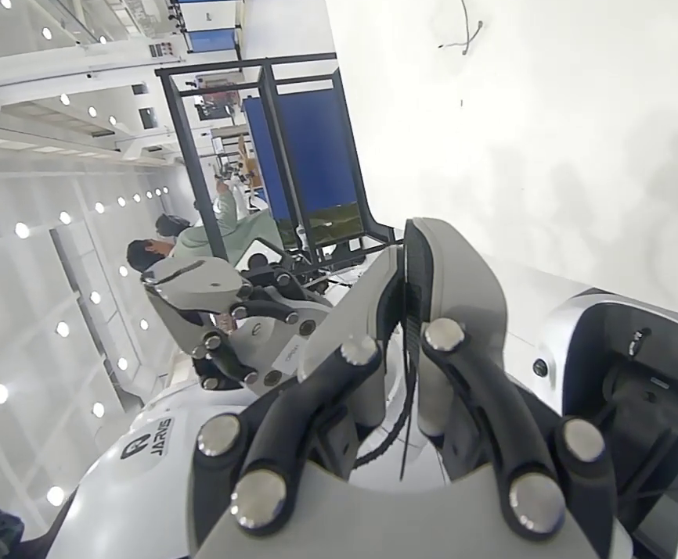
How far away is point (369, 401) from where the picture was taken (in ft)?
0.29

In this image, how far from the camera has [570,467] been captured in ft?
0.21

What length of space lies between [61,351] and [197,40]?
4.52 meters

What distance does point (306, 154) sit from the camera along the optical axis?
192.6 centimetres

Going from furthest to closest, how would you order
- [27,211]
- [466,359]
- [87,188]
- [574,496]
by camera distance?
[87,188] → [27,211] → [466,359] → [574,496]

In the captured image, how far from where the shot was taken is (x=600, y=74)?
0.879 feet

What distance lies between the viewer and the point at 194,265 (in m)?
0.23

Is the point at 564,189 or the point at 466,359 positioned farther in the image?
the point at 564,189

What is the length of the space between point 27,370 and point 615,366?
5.58 meters

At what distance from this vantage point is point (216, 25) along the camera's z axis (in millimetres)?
4925

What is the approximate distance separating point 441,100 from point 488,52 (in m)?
0.11

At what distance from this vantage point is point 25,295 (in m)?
4.77

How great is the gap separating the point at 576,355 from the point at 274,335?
0.90 meters

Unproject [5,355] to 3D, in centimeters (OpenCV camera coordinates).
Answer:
(-351.7, 80.6, 429.5)

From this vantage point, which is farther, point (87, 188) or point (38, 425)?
point (87, 188)

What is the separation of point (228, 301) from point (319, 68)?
2.46 meters

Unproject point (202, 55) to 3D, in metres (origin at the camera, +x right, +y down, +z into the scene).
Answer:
(-2.013, -3.331, 5.527)

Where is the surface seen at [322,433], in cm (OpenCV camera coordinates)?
(-0.2, 3.1, 7.9)

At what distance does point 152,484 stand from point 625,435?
915 mm

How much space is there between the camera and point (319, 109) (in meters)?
1.89

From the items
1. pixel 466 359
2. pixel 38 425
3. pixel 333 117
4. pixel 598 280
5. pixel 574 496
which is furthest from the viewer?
pixel 38 425

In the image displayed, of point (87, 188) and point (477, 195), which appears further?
point (87, 188)

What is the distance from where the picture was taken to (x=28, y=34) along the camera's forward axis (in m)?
4.64
